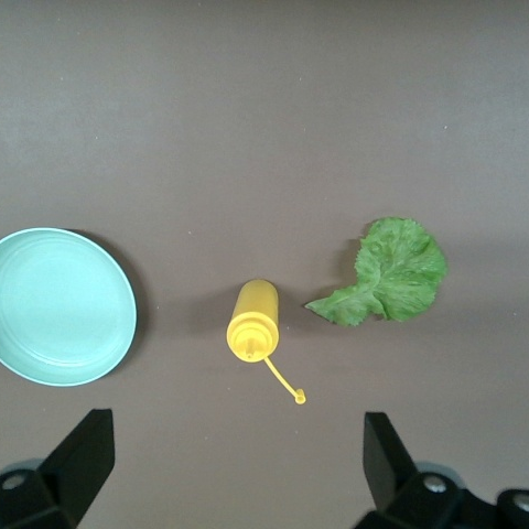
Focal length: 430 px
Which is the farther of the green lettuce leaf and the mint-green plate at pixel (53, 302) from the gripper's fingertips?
the mint-green plate
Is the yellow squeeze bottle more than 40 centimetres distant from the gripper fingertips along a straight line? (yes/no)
no
